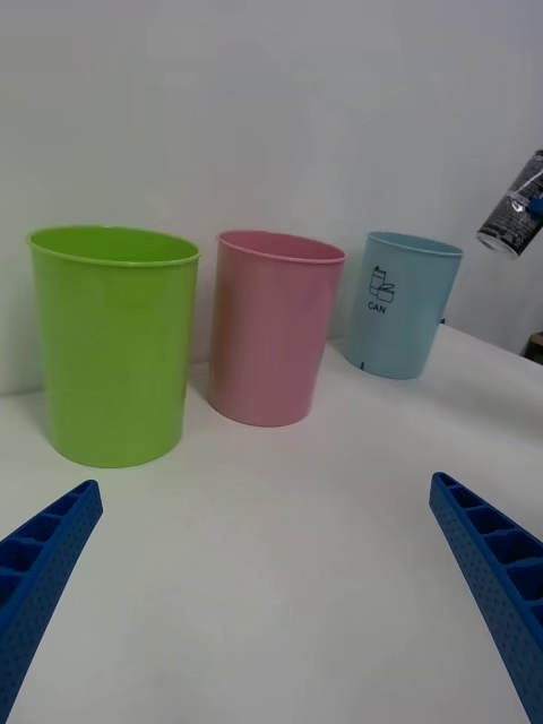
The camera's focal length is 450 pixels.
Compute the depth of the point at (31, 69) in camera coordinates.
16.2in
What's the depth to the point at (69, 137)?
17.8in
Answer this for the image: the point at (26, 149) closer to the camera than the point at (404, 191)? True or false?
true
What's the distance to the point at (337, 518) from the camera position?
16.3in
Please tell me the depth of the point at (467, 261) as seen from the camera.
40.5in
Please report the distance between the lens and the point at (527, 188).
17.9in
